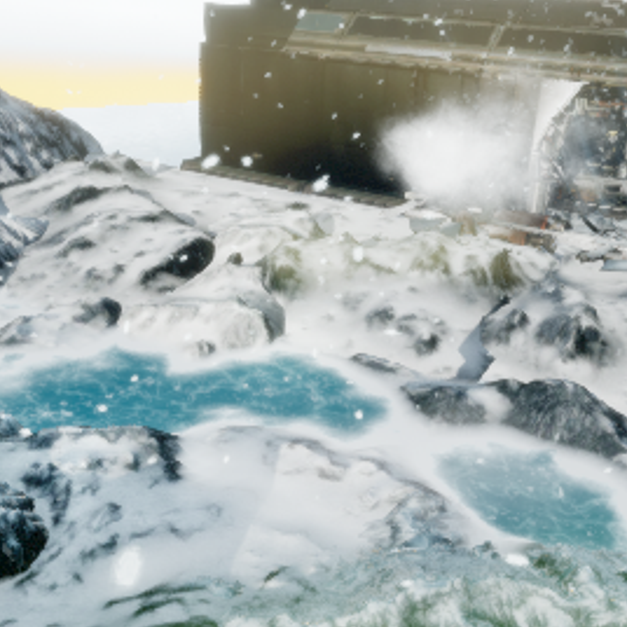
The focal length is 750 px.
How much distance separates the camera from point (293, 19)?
18070 millimetres

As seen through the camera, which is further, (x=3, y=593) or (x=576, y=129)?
(x=576, y=129)

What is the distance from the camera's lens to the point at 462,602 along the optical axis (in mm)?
5597

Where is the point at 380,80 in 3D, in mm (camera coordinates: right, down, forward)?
(1507, -4974, 16197)

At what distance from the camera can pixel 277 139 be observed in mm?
18121

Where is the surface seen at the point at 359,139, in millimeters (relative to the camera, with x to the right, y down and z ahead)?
(1099, -3876, 16868)

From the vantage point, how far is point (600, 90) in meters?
21.4

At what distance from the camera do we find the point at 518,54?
14975 millimetres

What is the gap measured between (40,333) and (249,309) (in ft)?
9.80

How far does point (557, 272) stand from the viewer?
12939 mm

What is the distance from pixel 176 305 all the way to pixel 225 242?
6.86ft

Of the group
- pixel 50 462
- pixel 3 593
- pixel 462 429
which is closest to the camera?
pixel 3 593

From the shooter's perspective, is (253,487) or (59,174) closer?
(253,487)

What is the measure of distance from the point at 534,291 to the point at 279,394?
450 centimetres

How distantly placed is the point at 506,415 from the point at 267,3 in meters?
14.4

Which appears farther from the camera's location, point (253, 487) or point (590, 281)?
point (590, 281)

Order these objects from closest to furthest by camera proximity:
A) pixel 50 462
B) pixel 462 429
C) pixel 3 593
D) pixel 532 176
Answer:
pixel 3 593 < pixel 50 462 < pixel 462 429 < pixel 532 176

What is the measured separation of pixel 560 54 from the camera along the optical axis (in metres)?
14.6

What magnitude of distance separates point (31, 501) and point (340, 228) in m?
9.00

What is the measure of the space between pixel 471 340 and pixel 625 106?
12406mm

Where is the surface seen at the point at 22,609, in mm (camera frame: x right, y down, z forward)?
(-2253, 2332, 6046)

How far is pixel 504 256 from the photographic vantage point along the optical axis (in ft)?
40.5

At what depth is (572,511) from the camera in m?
7.96
